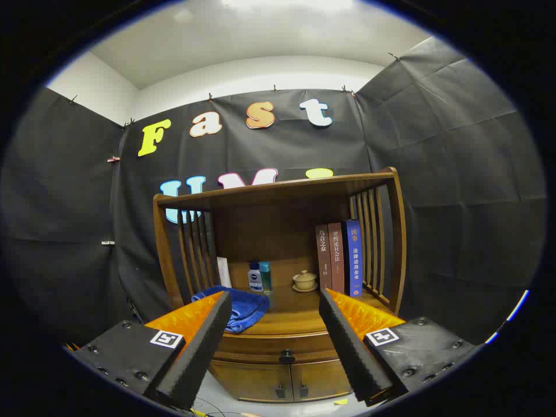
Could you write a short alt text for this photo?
A gripper faces a wooden cabinet holding books, bottles, a lidded pot and a blue cloth, with colorful letters on the black backdrop behind it.
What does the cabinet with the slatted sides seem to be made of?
It seems to be made of brown wood.
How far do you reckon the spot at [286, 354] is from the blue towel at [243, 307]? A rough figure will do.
18 centimetres
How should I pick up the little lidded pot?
Gently, keeping it upright so the lid stays on.
